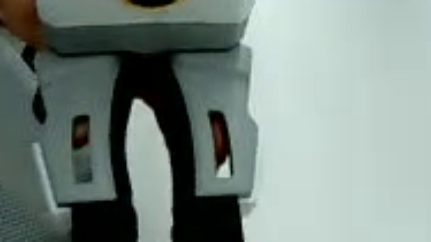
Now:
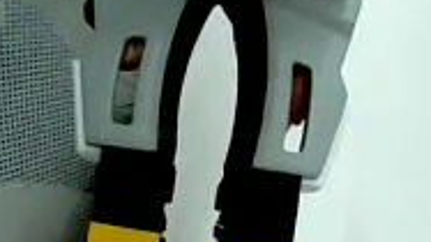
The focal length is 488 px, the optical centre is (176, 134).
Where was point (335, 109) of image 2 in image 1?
[251, 139]
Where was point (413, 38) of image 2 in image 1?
[314, 104]
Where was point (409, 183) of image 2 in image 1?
[343, 224]
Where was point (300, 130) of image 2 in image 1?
[227, 163]
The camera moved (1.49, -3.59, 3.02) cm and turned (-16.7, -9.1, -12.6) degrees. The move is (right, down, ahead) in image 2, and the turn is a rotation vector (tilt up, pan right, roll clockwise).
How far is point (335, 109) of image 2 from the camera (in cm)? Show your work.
In image 1: (251, 139)
Lens distortion: too large to triangulate
Estimated depth ≈ 14.4 cm
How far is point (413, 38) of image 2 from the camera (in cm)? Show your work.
In image 1: (314, 104)
Lens distortion: too large to triangulate
Estimated depth ≈ 39.1 cm
